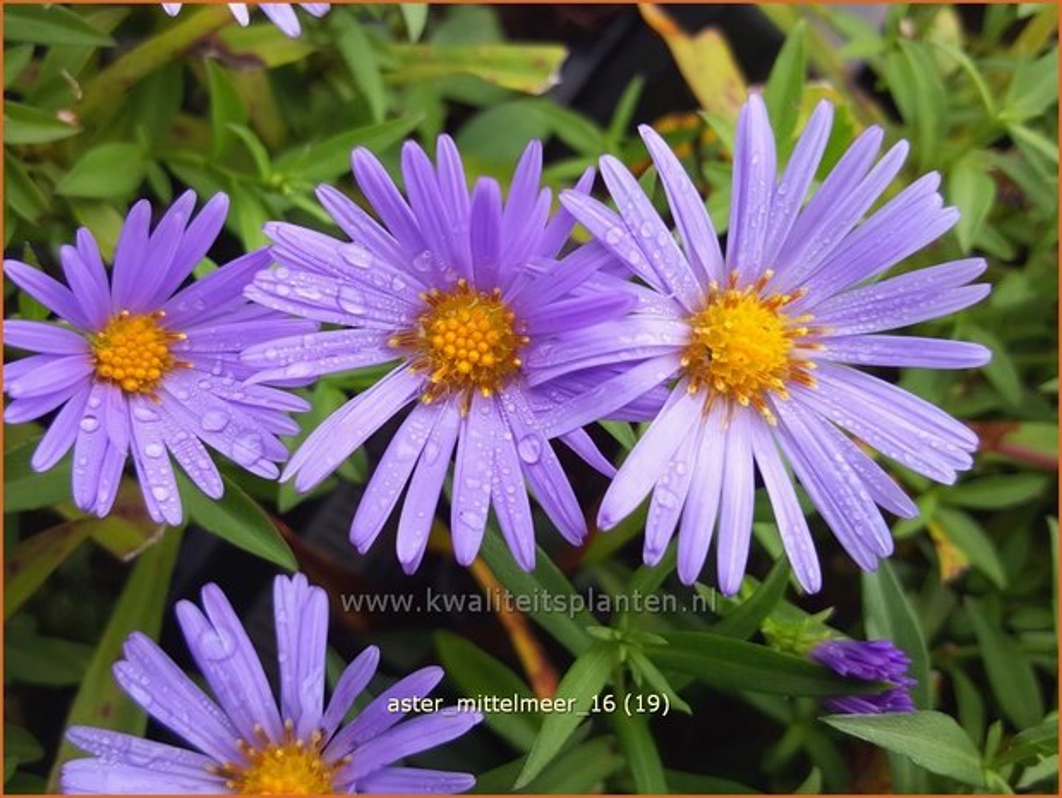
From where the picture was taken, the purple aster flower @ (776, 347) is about 150 mm away.
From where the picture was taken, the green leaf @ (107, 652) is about 173 mm away.
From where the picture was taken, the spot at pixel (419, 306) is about 146 mm away.
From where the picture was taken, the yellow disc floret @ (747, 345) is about 147 mm away.
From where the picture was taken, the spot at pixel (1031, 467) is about 197 mm away.
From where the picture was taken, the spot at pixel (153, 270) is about 147 mm away.
